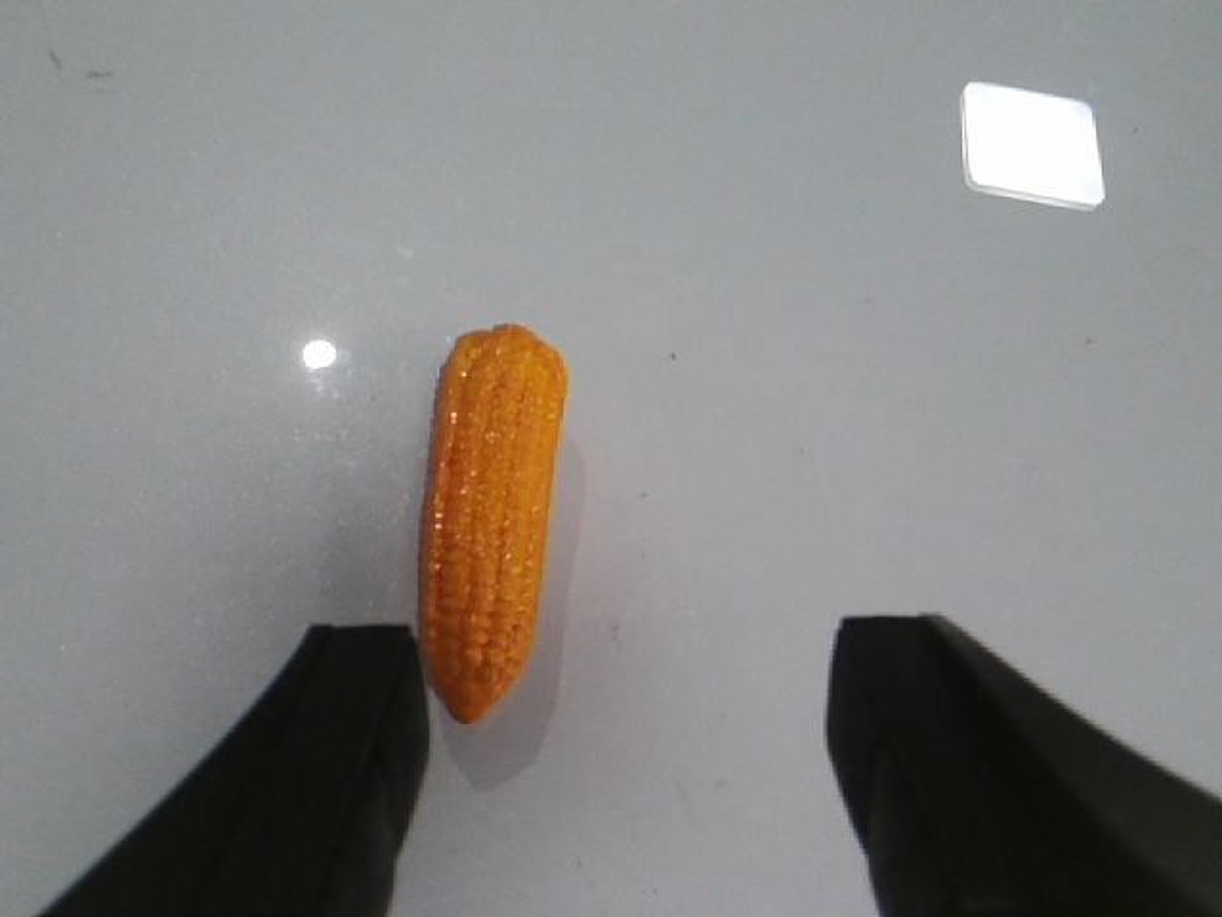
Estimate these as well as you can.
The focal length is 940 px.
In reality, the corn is 40 mm wide.
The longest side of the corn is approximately 135 mm.
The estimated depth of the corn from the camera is 323 mm.
